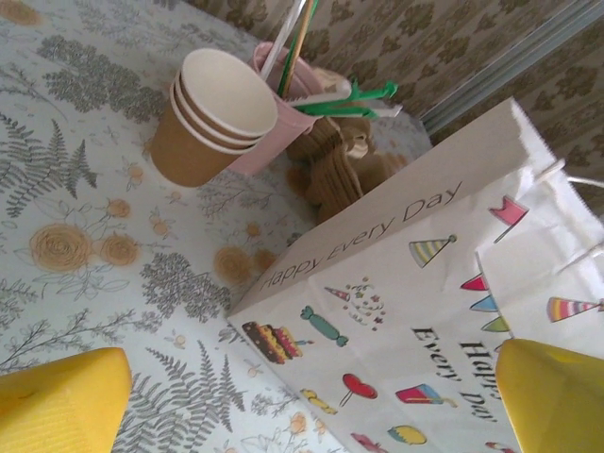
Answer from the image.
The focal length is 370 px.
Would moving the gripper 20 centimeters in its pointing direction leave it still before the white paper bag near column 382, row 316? nope
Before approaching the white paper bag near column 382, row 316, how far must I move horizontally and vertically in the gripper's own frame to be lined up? 4.9 centimeters right, 8.8 centimeters down
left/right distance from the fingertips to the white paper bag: 4.9 centimeters right
